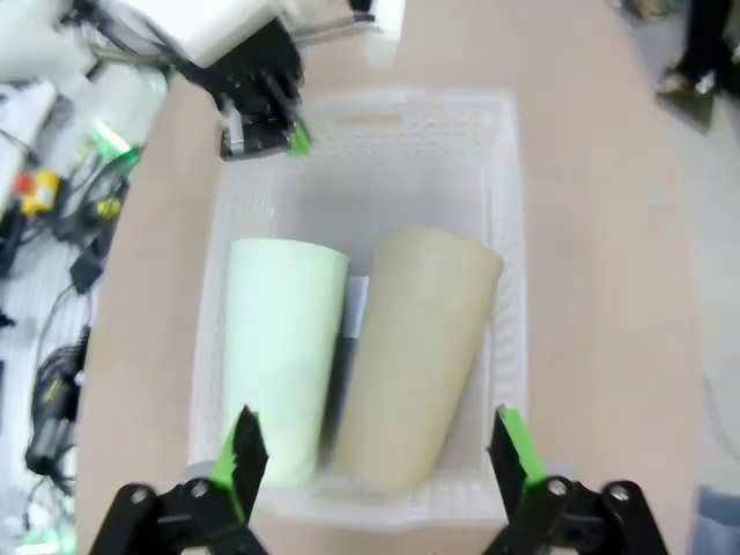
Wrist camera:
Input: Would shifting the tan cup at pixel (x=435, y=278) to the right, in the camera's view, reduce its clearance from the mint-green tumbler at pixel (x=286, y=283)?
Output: no
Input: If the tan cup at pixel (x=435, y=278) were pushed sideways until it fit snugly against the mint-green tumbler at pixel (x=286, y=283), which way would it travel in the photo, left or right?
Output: left
